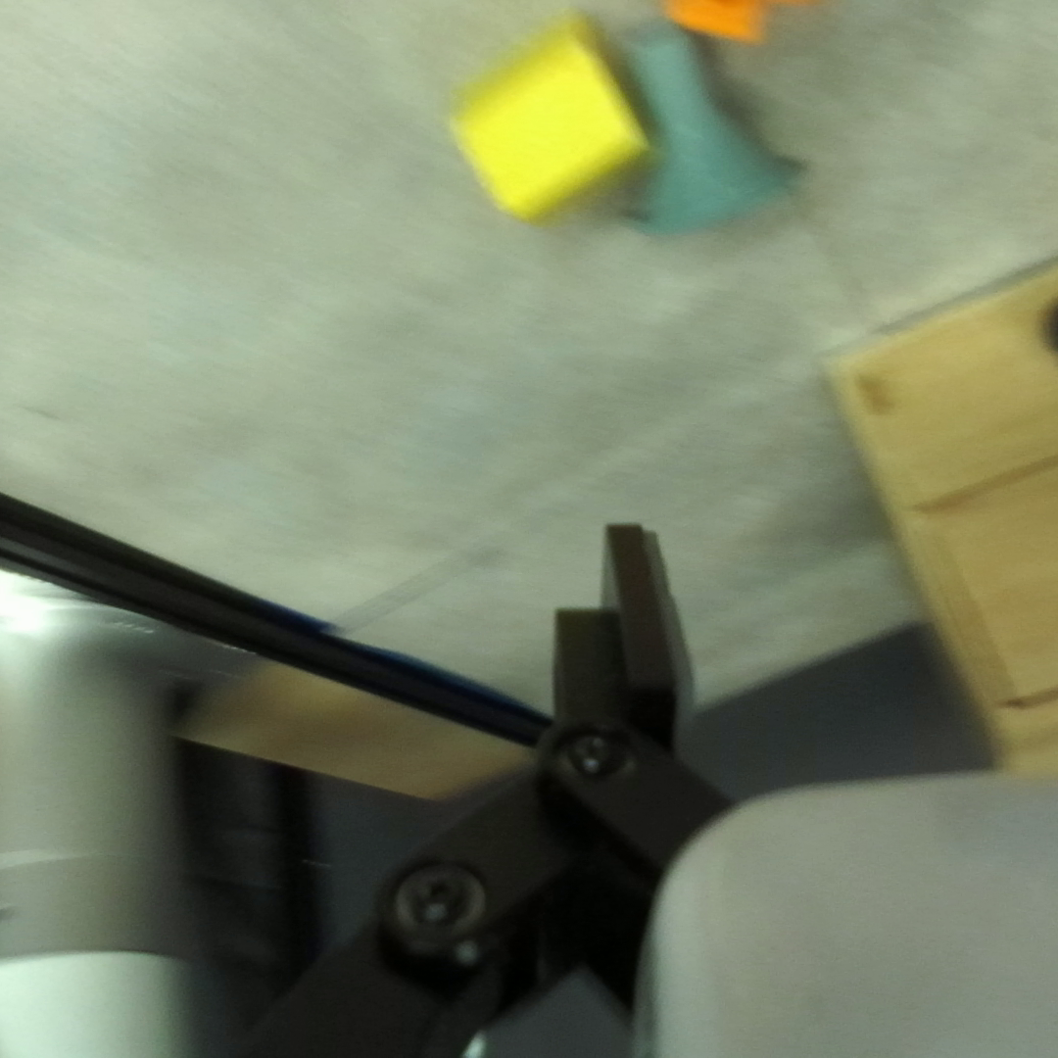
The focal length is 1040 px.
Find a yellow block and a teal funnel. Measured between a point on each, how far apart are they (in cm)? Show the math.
Yellow block: at (549, 130), depth: about 26.8 cm
Teal funnel: at (719, 177), depth: about 28.8 cm
Offset in the image plane: about 4.8 cm
Depth offset = 28.8 - 26.8 = 2.0 cm
Total distance = sqrt(offset in the image plane^2 + depth offset^2) = sqrt(4.8^2 + 2.0^2) = 5.2 cm
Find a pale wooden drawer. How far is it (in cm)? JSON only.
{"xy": [967, 391], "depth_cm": 38.7}
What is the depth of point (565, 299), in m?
0.371
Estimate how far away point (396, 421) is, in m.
0.412
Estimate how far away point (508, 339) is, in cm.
38.3
